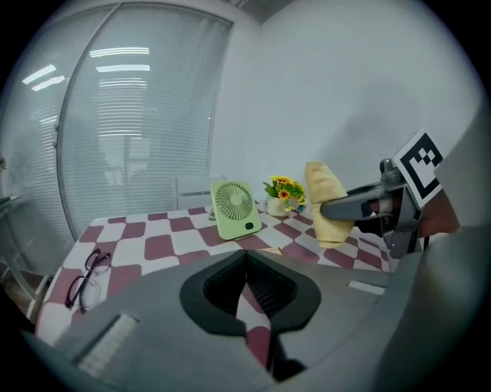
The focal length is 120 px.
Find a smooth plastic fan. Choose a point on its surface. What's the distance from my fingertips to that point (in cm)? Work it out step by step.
Where the fingertips would meet: at (252, 246), depth: about 11.0 cm
Smooth plastic fan: at (235, 207), depth: about 30.6 cm
Ahead = object depth - fingertip depth = 30.6 - 11.0 = 19.6 cm
Right of the fingertips: about -3.3 cm
Down from the fingertips: about -1.6 cm
Total distance = sqrt(ahead^2 + right^2 + down^2) = sqrt(19.6^2 + (-3.3)^2 + (-1.6)^2) = 19.9 cm
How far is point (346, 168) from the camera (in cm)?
34.7
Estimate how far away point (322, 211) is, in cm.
16.0
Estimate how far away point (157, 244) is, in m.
0.211
